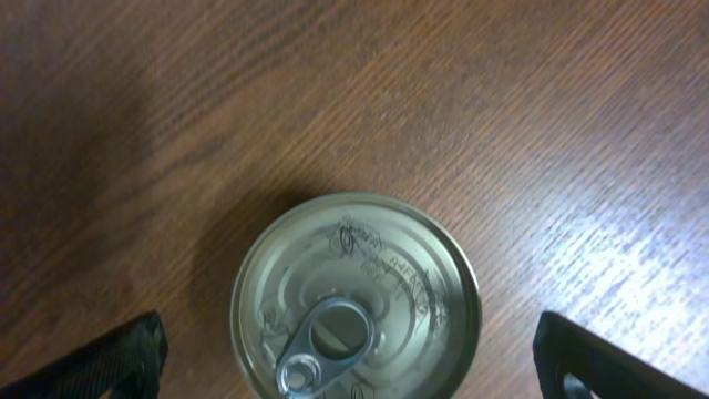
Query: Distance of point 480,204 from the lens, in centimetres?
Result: Close to 14.2 centimetres.
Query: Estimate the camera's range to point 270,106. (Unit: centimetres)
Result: 14.4 centimetres from the camera.
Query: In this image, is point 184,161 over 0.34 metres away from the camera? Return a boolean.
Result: False
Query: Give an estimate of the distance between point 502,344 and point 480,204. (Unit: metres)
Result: Looks like 0.056 metres.
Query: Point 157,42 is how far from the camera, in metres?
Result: Somewhere near 0.144 metres.
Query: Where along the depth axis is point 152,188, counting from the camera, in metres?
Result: Its depth is about 0.143 metres.
